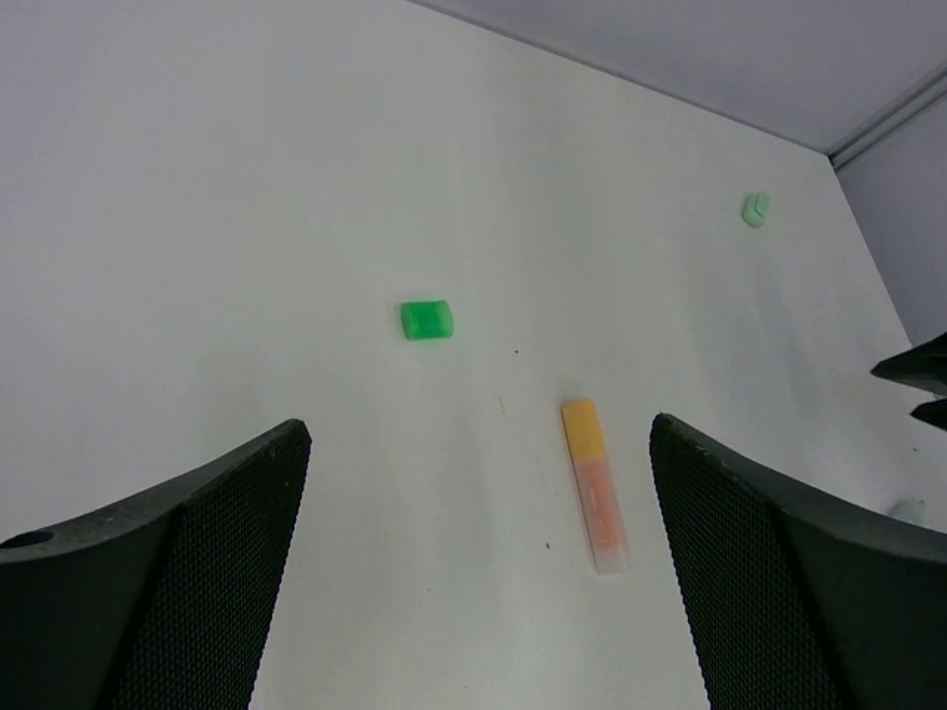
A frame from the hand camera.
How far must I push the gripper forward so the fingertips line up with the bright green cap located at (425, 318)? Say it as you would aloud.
Nineteen centimetres.
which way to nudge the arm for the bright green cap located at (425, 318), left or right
Left.
